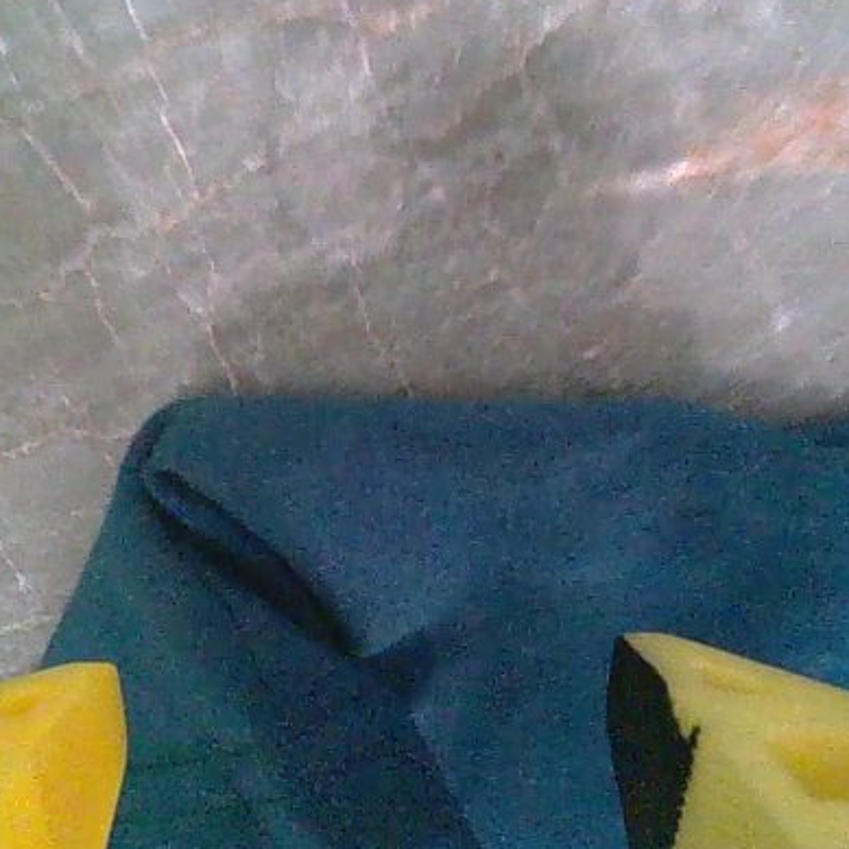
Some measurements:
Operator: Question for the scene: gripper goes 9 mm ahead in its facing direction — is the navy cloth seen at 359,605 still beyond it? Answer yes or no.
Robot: Yes.
